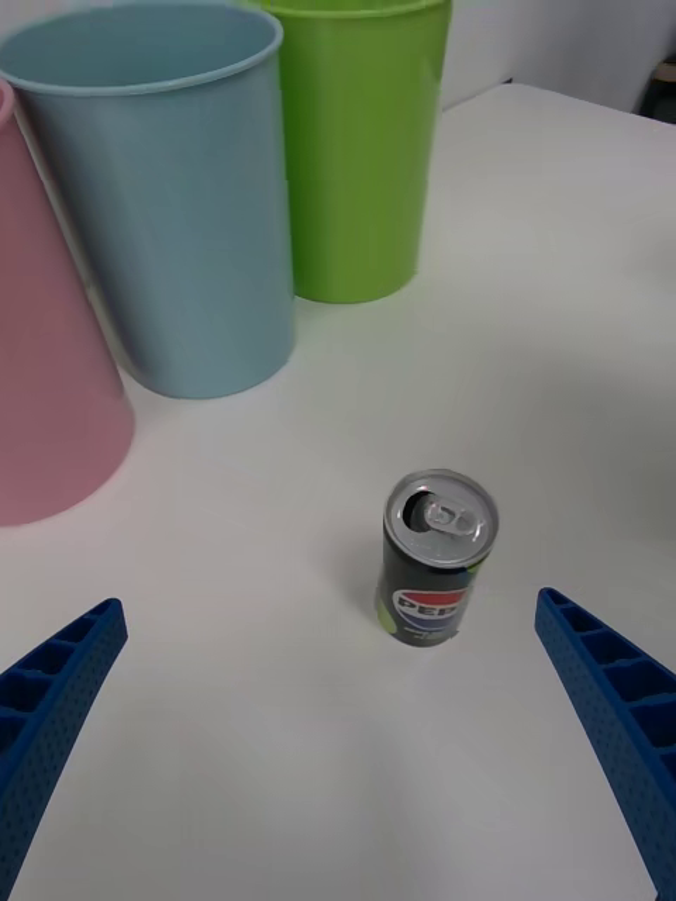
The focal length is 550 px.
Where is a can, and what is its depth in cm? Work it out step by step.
Pixel: (435, 537)
Edges: (385, 540), (475, 576)
Size in pixels = √((475 − 385)² + (576 − 540)²) = 97 px
Actual size ≈ 4.4 cm
Depth = focal length × actual size ÷ size in pixels = 550 × 4.4 ÷ 97 = 24.9 cm
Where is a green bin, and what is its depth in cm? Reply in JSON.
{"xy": [359, 102], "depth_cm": 37.9}
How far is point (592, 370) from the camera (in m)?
0.45
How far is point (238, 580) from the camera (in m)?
0.34
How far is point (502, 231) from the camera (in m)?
0.59
